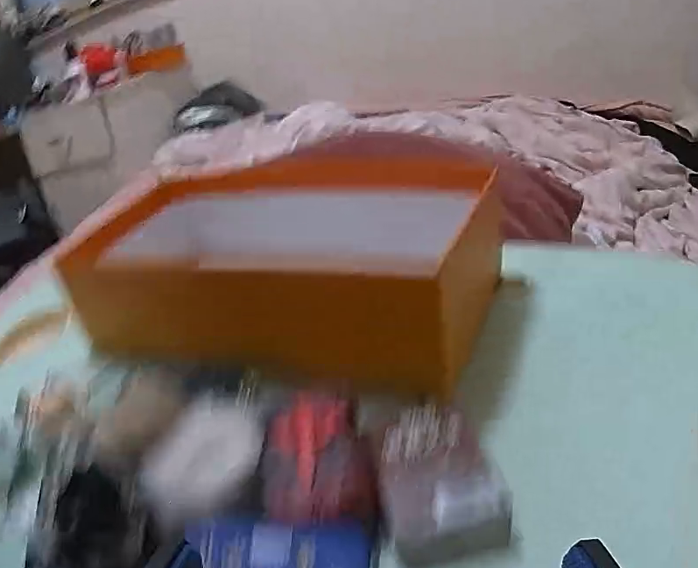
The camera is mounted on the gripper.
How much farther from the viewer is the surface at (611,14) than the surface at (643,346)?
866 mm
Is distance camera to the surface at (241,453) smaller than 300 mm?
yes
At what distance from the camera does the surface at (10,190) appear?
1633 mm
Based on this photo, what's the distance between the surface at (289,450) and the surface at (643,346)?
177 mm
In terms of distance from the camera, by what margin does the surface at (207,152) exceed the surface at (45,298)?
759 mm
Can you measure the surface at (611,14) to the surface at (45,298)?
1308 mm
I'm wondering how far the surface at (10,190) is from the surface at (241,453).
1901 mm
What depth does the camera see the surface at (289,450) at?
177 mm
